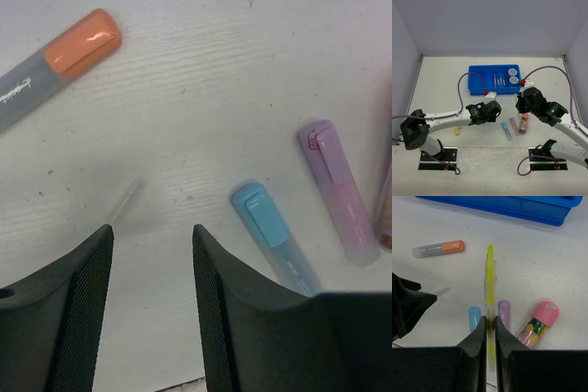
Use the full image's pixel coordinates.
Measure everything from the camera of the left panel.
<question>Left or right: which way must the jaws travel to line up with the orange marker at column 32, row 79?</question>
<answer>left</answer>
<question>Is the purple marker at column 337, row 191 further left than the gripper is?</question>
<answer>no</answer>
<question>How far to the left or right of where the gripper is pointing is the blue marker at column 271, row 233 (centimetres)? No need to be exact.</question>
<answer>8 cm to the right</answer>
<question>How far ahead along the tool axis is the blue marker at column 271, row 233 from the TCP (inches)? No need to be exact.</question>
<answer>2 in</answer>
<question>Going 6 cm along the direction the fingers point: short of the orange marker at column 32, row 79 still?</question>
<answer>yes</answer>
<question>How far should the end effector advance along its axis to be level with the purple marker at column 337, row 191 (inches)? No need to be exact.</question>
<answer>3 in</answer>
